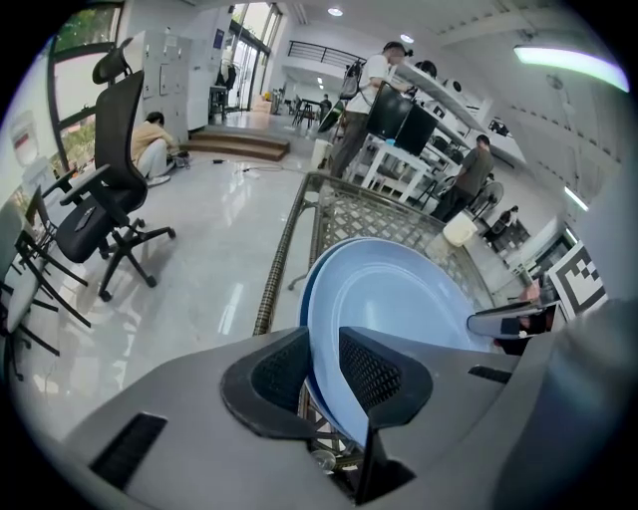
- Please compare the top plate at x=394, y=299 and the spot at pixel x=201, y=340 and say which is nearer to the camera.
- the top plate at x=394, y=299
